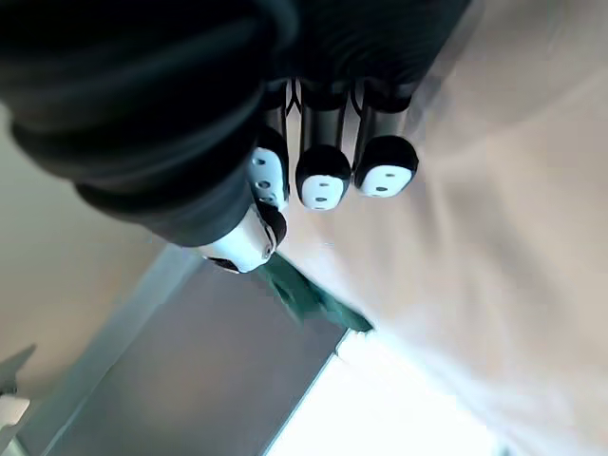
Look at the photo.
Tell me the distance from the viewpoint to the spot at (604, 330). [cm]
Approximately 17.5 centimetres.

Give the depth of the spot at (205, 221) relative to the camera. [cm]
Approximately 7.3 centimetres.

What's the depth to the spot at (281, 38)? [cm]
Approximately 6.2 centimetres.

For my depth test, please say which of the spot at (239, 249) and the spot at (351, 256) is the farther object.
The spot at (351, 256).

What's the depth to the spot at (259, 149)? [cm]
Approximately 9.2 centimetres.

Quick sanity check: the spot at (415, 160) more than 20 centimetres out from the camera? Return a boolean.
False

